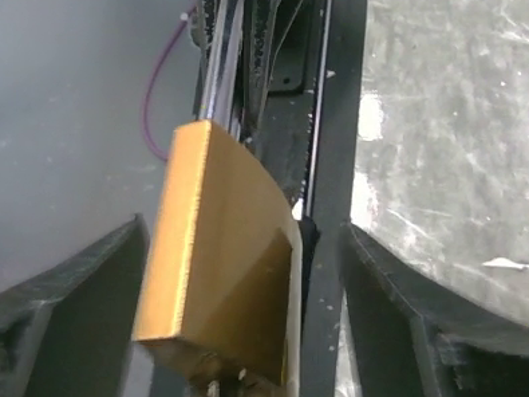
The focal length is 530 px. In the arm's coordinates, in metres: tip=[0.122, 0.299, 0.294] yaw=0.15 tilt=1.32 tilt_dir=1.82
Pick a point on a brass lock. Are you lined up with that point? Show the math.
Brass lock: at (217, 314)
Spot straight below the gripper: (388, 342)
Gap right in the image ≈ 0.016 m (as if seen from straight overhead; perspective puts the point's pixel left of the landing spot)
Gap up in the image ≈ -0.030 m (as if seen from straight overhead; perspective puts the point's pixel above the landing spot)
Image right, in the arm's axes = (cos(yaw), sin(yaw)) = (cos(0.15), sin(0.15)) = (0.989, 0.149)
Image up, in the arm's axes = (-sin(yaw), cos(yaw)) = (-0.149, 0.989)
Move = gap right * image right + gap up * image up = 0.016 * (0.989, 0.149) + (-0.030) * (-0.149, 0.989) = (0.020, -0.027) m
Goal = tip + move = (0.122, 0.299) + (0.020, -0.027) = (0.142, 0.272) m
Length of the move = sqrt(0.020^2 + (-0.027)^2) = 0.034 m
Lined up (within 0.02 m)? 0.034 >= 0.02, so no
